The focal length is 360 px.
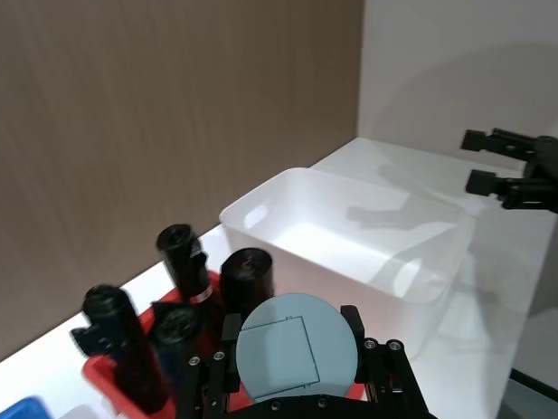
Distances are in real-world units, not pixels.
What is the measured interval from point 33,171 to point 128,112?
13.8 centimetres

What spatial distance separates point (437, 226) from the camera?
0.49m

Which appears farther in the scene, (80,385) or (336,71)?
(336,71)

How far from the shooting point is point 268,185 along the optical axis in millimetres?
568

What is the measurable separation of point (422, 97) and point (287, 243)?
1.674ft

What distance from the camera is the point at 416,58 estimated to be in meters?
0.80

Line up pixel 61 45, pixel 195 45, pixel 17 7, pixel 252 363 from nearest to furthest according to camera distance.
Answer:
pixel 252 363
pixel 17 7
pixel 61 45
pixel 195 45

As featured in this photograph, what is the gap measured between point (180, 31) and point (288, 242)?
363 mm

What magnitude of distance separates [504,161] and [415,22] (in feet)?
1.19

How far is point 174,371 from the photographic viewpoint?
0.27 m

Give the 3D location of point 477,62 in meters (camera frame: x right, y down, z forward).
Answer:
(0.412, -0.304, 0.729)

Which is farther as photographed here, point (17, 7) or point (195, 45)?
point (195, 45)

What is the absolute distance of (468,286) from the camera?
1.638 feet

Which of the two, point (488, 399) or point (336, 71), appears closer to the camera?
point (488, 399)

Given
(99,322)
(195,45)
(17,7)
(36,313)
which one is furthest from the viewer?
(195,45)

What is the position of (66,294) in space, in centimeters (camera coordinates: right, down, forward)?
(-29.5, 11.8, 49.2)

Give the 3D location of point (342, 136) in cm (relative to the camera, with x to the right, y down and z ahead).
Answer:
(16.6, -19.2, 93.2)

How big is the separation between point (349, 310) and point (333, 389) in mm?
39

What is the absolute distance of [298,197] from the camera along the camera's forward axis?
2.018 feet

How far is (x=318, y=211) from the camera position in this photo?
2.005 ft

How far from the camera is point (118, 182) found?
50.0cm

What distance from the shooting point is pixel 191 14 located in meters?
0.51

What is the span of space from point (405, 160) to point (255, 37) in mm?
460
